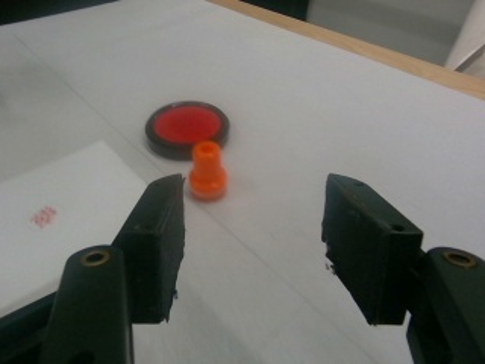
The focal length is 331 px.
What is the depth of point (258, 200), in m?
0.23
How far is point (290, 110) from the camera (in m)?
0.31
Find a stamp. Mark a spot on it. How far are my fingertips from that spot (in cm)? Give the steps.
Where the fingertips would meet: pixel (251, 200), depth ≈ 11.2 cm
Stamp: pixel (206, 173), depth ≈ 21.8 cm
Ahead = object depth - fingertip depth = 21.8 - 11.2 = 10.6 cm
Right of the fingertips ≈ -2.1 cm
Down from the fingertips ≈ -1.2 cm
Distance = √(ahead² + right² + down²) = √(10.6² + (-2.1)² + (-1.2)²) = 10.9 cm
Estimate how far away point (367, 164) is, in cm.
25.4
